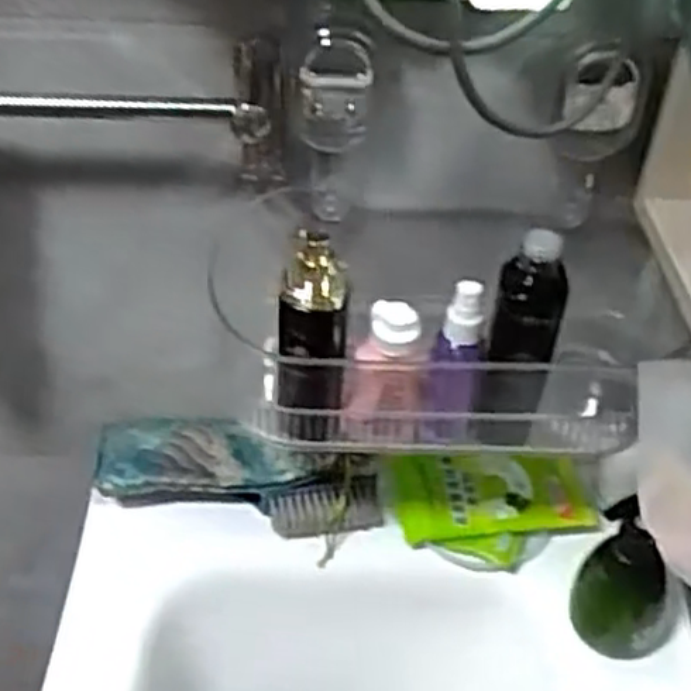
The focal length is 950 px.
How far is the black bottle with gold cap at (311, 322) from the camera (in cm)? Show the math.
Endpoints: (318, 229), (305, 440)
Real span ≈ 12.9 cm
Span in the image = sqrt((318 - 305)^2 + (440 - 229)^2) = 211 px
Depth = focal length * real span / span in the image = 950 * 12.9 / 211 = 58.1 cm
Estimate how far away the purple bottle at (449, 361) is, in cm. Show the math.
Endpoints: (466, 278), (442, 442)
Real span ≈ 10.2 cm
Span in the image = sqrt((466 - 442)^2 + (442 - 278)^2) = 166 px
Depth = focal length * real span / span in the image = 950 * 10.2 / 166 = 58.4 cm
